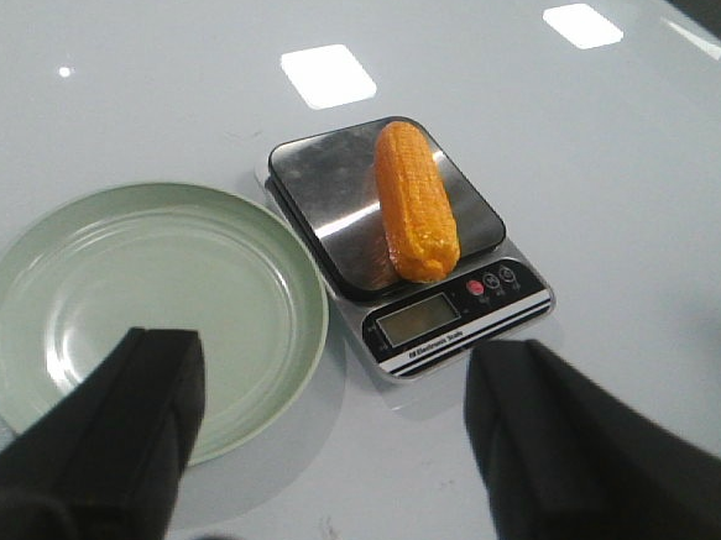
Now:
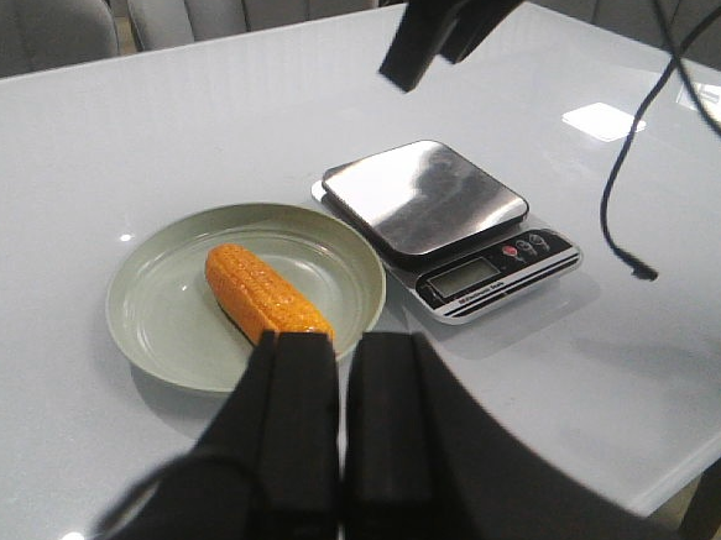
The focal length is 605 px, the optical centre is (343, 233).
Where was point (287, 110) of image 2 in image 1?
[240, 32]
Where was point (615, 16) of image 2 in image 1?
out of view
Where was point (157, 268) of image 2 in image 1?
[49, 263]
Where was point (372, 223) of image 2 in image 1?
[319, 233]
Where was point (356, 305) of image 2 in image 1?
[290, 344]
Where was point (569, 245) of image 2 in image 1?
[542, 286]
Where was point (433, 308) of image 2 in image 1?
[378, 361]
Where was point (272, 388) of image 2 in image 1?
on the gripper
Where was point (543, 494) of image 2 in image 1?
on the gripper
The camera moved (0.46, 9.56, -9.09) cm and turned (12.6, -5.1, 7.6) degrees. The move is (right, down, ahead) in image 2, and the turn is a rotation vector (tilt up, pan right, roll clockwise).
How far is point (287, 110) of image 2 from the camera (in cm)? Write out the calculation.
Match in image 1: (240, 32)
Lens distortion: small
With the camera's turn undone = (240, 32) rotated by (-12.6, 5.1, -7.6) degrees = (282, 184)
Disparity in y = 184 - 110 = 74 px
Pixels from centre = 184 - 233 = -49 px
Depth = (focal length * move down - pixels from centre * move ahead) / disparity = (605 * 9.56 - (-49) * (-9.09)) / 74 = (5783.8 - 445.41) / 74 = 5338.39 / 74 = 72.1 cm
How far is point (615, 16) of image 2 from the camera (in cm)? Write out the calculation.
Match in image 1: out of view, so can't triangulate
Depth ~ 106.5 cm
